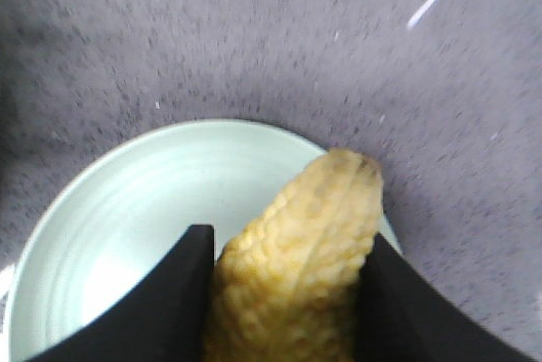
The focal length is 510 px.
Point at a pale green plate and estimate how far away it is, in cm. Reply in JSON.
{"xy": [214, 172], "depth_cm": 27.9}
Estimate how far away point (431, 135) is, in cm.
33.2
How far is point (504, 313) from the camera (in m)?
0.316
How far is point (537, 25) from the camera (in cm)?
36.9
